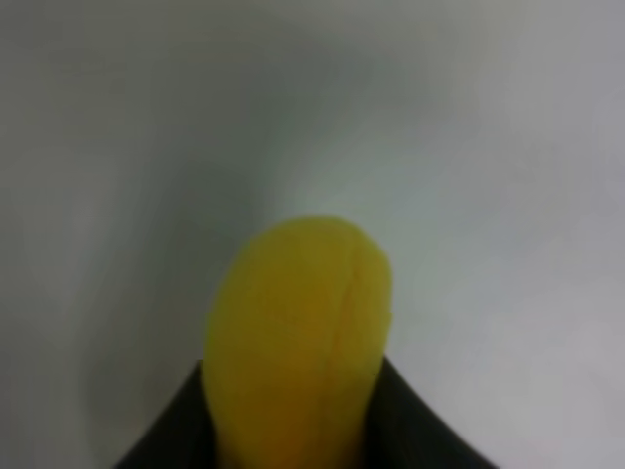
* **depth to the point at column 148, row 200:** 13.2 cm
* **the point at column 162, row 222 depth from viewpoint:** 13.4 cm
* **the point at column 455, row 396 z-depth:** 13.9 cm
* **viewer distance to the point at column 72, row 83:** 12.9 cm
